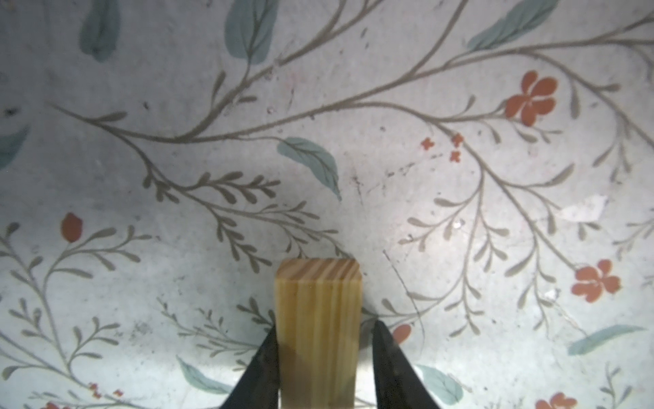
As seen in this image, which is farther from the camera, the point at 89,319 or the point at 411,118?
the point at 89,319

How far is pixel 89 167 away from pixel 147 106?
30 mm

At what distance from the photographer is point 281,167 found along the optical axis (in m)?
0.079

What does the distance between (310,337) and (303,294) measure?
0.015 metres

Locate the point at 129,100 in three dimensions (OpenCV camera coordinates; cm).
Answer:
(-6.3, -3.1, 7.3)

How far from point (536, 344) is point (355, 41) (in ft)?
0.439

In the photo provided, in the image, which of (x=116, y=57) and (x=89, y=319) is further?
(x=89, y=319)

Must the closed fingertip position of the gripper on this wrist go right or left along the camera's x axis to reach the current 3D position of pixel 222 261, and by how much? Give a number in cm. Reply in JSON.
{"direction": "left", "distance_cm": 3.9}

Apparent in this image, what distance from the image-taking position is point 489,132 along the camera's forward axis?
0.249ft

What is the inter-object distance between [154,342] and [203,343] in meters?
0.021

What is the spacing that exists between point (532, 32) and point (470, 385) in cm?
13.0

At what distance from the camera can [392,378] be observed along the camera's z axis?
6.8 centimetres

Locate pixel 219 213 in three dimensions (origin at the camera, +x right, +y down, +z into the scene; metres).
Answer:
(-0.039, 0.003, 0.083)

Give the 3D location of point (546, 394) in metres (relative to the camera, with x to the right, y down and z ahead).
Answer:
(0.101, 0.082, 0.106)

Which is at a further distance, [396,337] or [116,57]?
[396,337]

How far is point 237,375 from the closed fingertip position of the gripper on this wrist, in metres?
0.046

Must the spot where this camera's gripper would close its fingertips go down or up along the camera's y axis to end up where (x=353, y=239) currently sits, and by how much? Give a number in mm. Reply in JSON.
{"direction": "up", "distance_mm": 39}

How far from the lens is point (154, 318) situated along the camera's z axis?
0.095 meters

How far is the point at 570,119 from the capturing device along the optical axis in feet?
0.245

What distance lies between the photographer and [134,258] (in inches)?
3.47

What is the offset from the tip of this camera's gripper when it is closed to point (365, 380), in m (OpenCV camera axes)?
(0.018, 0.024, 0.010)

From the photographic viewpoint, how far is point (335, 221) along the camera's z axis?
0.084 m

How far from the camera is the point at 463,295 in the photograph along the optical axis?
3.63 inches

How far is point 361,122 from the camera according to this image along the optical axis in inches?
2.96
